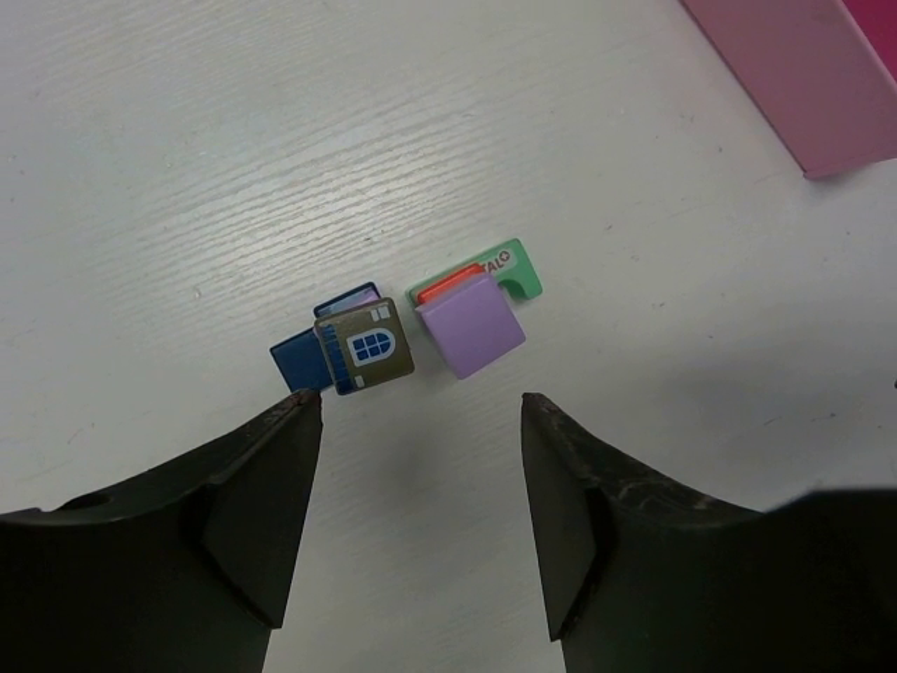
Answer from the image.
Shifting the blue block at (300, 361) which way, left or right in the camera view, would widen the horizontal gap between it and the green block at (506, 260)?
Answer: Left
Suppose a gust pushed the purple block at (474, 328) leftward in the camera's view. Would that bring it nearer to the blue block at (300, 361) side to side?
Answer: Yes
